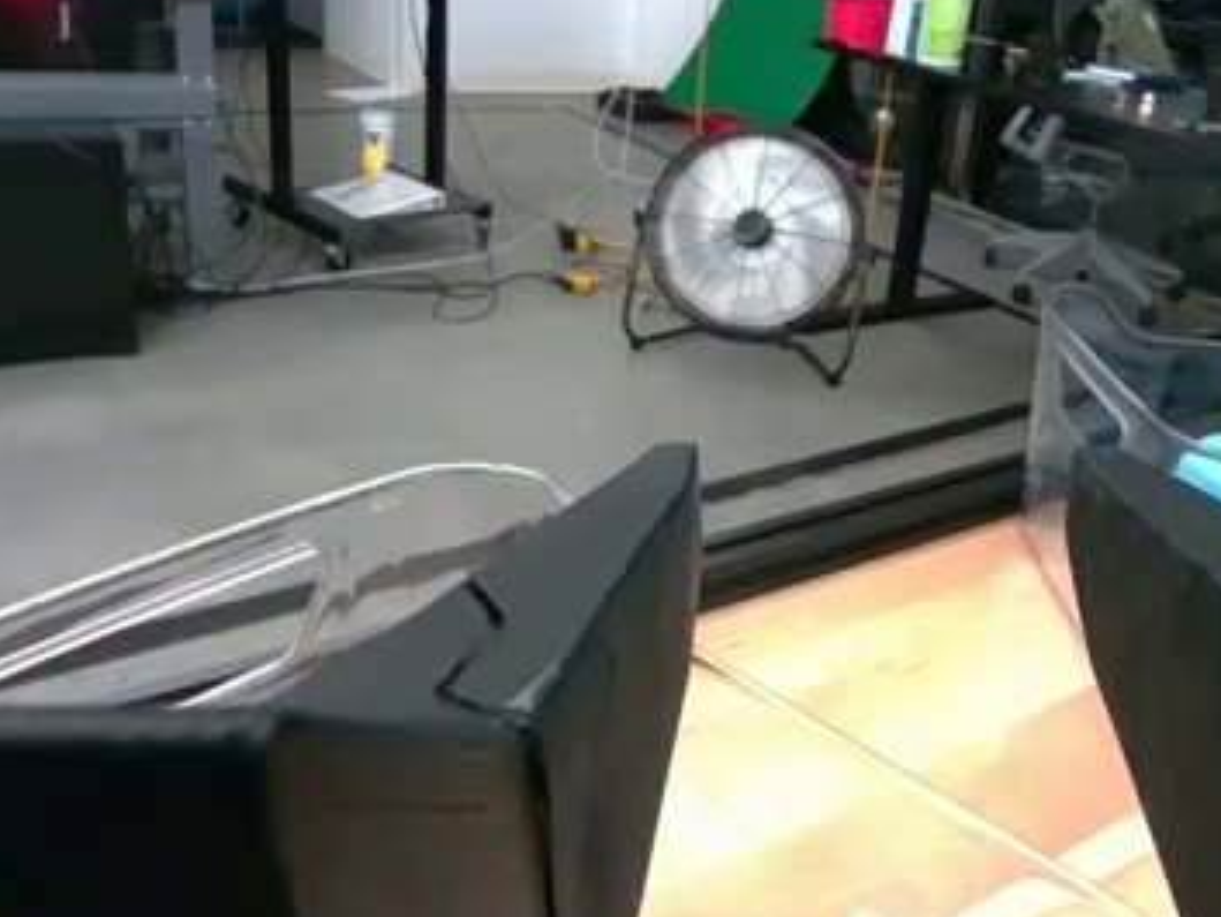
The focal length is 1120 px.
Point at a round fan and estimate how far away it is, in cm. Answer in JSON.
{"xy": [752, 247], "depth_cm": 241.6}
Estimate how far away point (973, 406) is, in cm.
240.7
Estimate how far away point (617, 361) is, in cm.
247.0
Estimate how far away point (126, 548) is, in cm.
165.4
